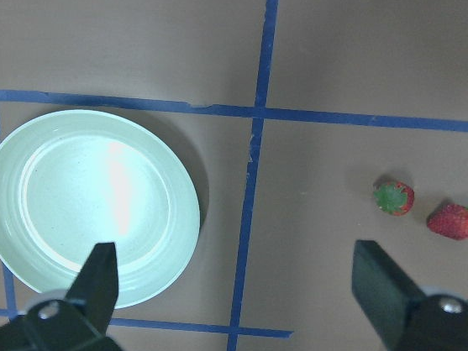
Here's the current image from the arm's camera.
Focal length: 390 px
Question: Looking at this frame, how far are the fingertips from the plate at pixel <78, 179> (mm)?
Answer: 240 millimeters.

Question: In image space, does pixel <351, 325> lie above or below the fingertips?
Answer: Below.

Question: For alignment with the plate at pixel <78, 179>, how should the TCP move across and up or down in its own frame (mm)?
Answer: 133 millimeters left, then 24 millimeters down.

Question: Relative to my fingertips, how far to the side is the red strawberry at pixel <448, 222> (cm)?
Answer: 20.0 centimeters right.

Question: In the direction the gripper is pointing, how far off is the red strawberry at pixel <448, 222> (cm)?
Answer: 18.5 centimeters.

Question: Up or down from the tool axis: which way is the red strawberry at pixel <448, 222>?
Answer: Down.

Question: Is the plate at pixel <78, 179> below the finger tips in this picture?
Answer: No.

